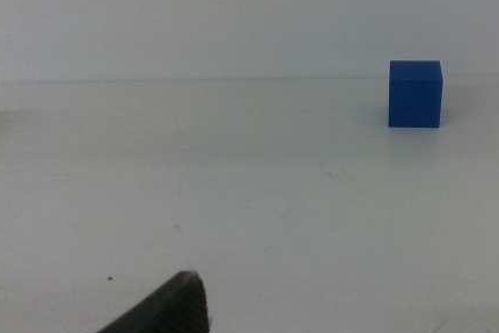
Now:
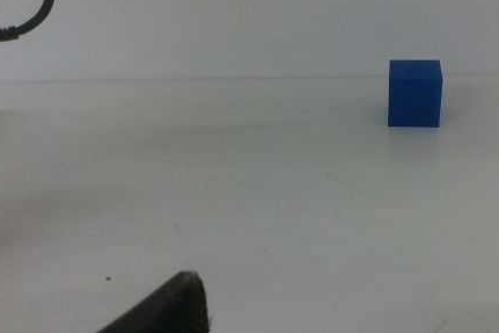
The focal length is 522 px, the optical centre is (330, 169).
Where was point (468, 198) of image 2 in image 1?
[468, 199]
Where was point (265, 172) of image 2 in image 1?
[266, 172]
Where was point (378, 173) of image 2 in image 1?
[378, 173]
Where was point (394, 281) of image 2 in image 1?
[394, 281]
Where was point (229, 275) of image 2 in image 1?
[230, 275]
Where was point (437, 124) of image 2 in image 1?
[437, 125]
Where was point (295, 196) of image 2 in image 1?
[296, 196]
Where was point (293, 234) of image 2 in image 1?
[294, 235]
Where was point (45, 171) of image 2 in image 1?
[46, 171]
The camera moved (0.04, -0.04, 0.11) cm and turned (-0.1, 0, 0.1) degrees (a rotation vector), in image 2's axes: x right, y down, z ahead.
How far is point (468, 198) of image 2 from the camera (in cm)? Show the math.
Match in image 1: (468, 199)
Lens distortion: small
Without the rotation = (468, 199) rotated by (0.1, 0, -0.1) degrees = (468, 198)
Shift in x = 468 − 468 = 0 px, too small to triangulate
Estimated depth ≈ 40.8 cm
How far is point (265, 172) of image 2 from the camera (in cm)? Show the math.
Match in image 1: (266, 172)
Lens distortion: small
Without the rotation = (266, 172) rotated by (0.1, 0, -0.1) degrees = (266, 171)
Shift in x = 266 − 265 = 1 px, too small to triangulate
Estimated depth ≈ 45.3 cm
